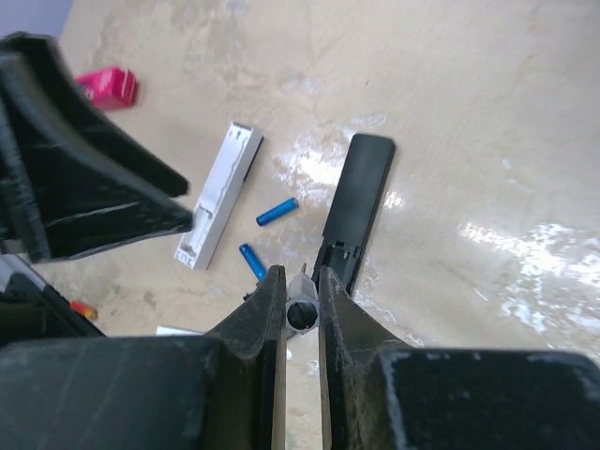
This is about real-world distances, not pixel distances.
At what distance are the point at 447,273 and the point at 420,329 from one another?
0.048 m

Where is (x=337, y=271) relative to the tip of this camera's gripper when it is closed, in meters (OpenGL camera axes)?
(0.026, -0.016, -0.160)

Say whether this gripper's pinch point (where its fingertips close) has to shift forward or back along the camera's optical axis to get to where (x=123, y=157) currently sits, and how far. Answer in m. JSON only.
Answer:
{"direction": "forward", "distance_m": 0.082}

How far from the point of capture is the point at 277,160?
1.190 feet

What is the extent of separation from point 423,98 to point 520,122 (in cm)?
7.7

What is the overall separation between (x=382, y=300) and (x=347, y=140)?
14.5cm

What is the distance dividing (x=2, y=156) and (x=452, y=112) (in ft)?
0.957

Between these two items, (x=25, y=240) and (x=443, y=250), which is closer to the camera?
(x=25, y=240)

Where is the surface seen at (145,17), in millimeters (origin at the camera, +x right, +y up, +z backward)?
(-218, 288, -492)

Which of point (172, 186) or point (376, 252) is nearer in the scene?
point (172, 186)

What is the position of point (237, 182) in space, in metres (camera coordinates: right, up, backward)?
(-0.069, 0.048, -0.366)

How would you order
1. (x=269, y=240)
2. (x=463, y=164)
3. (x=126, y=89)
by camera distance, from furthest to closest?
(x=126, y=89) → (x=269, y=240) → (x=463, y=164)

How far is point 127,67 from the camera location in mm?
493

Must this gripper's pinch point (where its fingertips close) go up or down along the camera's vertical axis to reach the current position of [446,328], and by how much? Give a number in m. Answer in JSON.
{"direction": "down", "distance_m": 0.055}

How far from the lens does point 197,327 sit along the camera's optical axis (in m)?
0.376

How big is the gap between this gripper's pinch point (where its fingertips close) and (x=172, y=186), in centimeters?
14.7

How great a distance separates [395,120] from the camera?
316 mm

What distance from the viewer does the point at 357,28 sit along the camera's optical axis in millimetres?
346

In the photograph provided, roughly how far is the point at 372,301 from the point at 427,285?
45mm

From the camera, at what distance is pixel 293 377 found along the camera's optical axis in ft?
1.057

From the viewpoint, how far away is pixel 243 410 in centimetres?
5.5

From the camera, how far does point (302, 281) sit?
143 millimetres

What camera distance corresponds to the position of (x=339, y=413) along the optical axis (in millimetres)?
62

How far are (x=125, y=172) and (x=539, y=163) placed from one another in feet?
0.898

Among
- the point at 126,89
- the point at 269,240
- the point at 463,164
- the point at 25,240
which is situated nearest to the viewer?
the point at 25,240

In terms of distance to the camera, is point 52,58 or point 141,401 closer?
point 141,401

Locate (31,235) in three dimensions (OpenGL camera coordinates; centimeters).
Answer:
(-13.4, -0.2, -17.7)
